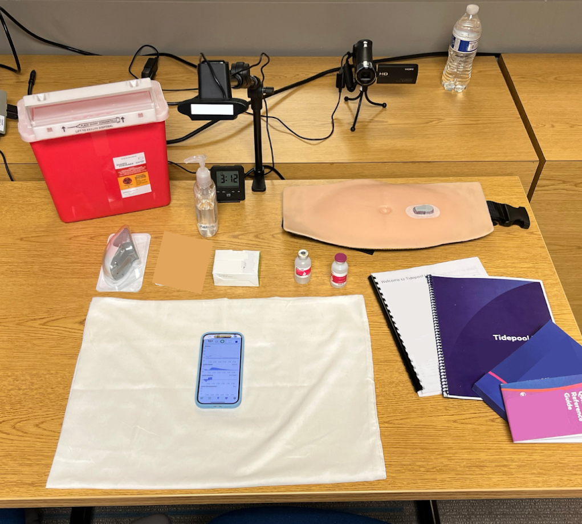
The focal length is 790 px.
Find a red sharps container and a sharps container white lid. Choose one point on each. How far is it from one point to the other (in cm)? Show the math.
Red sharps container: pixel (100, 147), depth ~ 149.3 cm
Sharps container white lid: pixel (90, 109), depth ~ 147.5 cm
Difference in the image plane ~ 6.9 cm
Depth difference = 149.3 - 147.5 = 1.8 cm
Total distance = sqrt(difference in the image plane**2 + depth difference**2) = sqrt(6.9**2 + 1.8**2) = 7.1 cm
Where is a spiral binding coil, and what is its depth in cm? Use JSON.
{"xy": [438, 338], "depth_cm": 142.8}
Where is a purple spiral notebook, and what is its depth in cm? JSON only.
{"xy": [481, 325], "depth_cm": 144.4}
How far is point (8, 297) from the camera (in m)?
1.49
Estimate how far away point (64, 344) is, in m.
1.43
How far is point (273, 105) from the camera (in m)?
1.86
